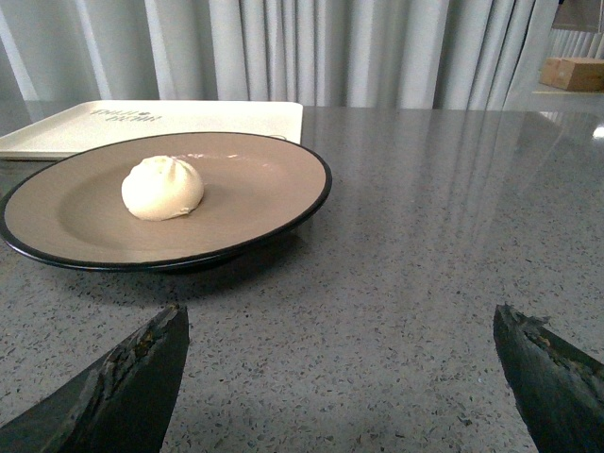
left or right of the gripper, the plate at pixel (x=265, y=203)?
Looks like left.
How far apart are the fingertips and the bun?
Around 7.9 in to the bun.
Is the plate beyond where the jaws end up after a 10 in advance along their pointing direction?
No
